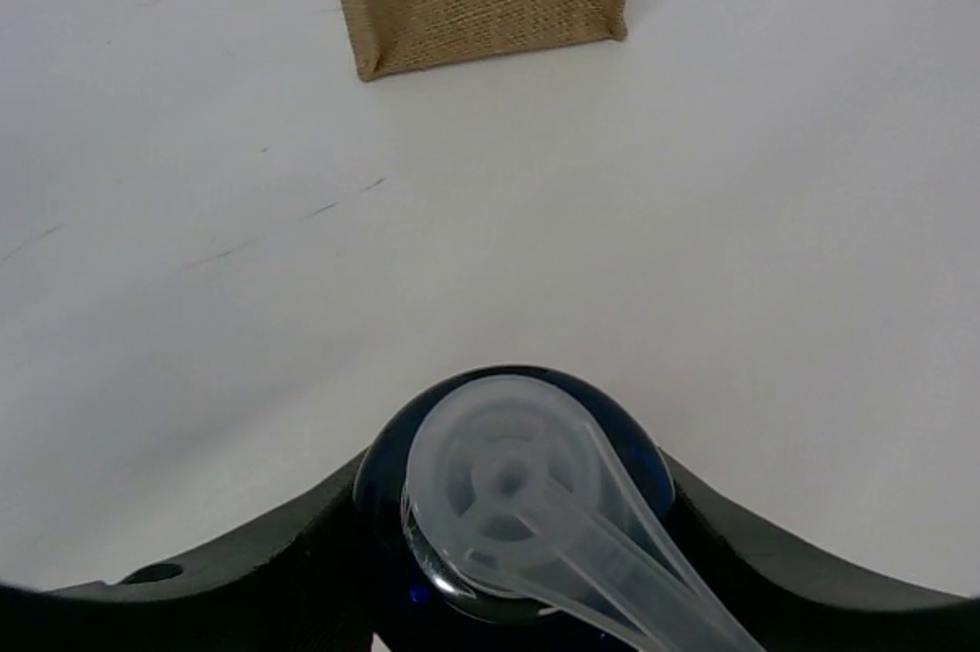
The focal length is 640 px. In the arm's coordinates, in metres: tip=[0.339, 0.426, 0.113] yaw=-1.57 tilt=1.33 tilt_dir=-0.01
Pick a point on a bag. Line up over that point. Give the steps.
Bag: at (403, 28)
Going straight down, the gripper lands at: (511, 542)
Gap right in the picture: about -0.054 m
Gap up in the picture: about 0.228 m
Picture right, in the arm's axes = (cos(yaw), sin(yaw)) = (cos(-1.57), sin(-1.57)) = (0.001, -1.000)
Picture up, in the arm's axes = (-sin(yaw), cos(yaw)) = (1.000, 0.001)
Move = gap right * picture right + gap up * picture up = -0.054 * (0.001, -1.000) + 0.228 * (1.000, 0.001) = (0.228, 0.054) m
Goal = tip + move = (0.339, 0.426) + (0.228, 0.054) = (0.567, 0.480) m
Length of the move = sqrt(0.228^2 + 0.054^2) = 0.234 m
Lined up before the move (within 0.02 m)? 0.234 >= 0.02, so no
